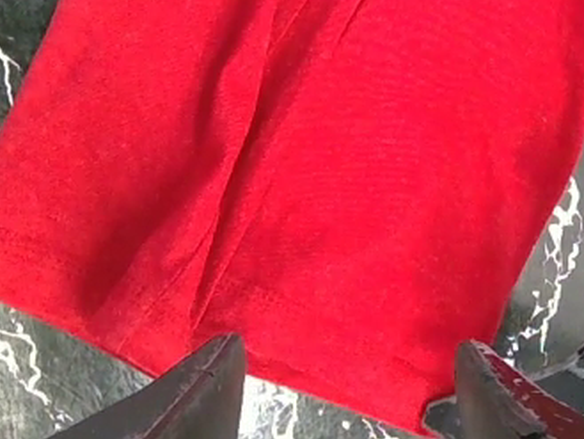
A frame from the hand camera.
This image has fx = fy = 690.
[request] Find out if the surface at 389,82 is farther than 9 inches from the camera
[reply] Yep
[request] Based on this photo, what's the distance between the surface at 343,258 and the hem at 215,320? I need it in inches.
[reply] 2.5
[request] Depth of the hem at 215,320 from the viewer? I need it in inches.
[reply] 11.3
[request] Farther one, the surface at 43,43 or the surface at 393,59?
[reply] surface at 393,59
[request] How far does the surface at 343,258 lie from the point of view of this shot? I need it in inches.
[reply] 12.1
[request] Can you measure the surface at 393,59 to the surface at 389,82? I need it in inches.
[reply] 0.4
